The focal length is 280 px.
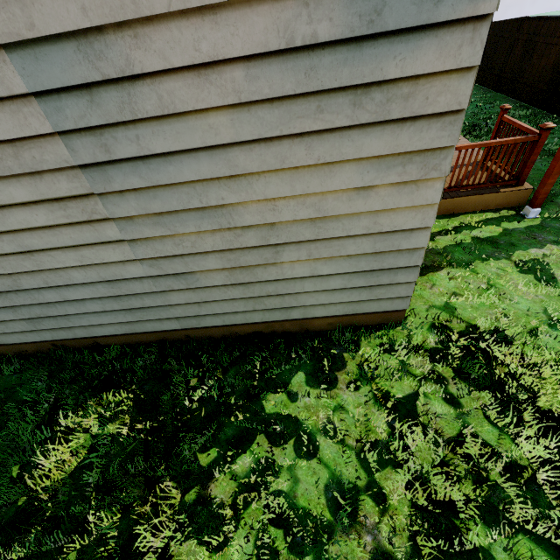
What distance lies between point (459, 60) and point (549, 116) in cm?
963

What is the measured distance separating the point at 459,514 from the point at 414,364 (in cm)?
138

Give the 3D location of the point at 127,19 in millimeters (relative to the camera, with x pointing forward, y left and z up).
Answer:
(1664, 907, 1547)

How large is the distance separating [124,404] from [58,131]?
306 cm

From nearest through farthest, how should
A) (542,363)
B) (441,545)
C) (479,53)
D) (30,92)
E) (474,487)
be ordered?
(479,53), (30,92), (441,545), (474,487), (542,363)

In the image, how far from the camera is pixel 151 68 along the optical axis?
1825 mm

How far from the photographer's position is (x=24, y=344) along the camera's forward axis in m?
4.12

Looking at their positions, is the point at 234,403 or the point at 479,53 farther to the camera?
the point at 234,403

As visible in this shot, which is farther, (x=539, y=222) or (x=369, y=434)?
(x=539, y=222)

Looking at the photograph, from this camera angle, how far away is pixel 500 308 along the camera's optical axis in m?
3.72

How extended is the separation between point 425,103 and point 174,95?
69.2 inches

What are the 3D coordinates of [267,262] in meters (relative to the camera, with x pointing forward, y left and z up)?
(3.00, 0.14, 0.18)

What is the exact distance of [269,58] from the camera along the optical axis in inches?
71.0

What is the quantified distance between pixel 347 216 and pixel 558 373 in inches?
118

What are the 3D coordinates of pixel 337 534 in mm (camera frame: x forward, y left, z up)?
(2426, -497, -2202)

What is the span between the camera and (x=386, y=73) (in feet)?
6.07

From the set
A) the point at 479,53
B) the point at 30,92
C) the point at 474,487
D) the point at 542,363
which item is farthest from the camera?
the point at 542,363

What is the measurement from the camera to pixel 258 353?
3801 millimetres

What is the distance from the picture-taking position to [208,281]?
126 inches

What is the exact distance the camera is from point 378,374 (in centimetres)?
337

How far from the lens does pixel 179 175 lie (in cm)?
233

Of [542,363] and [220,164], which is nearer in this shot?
[220,164]

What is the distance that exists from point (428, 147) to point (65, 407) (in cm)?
485
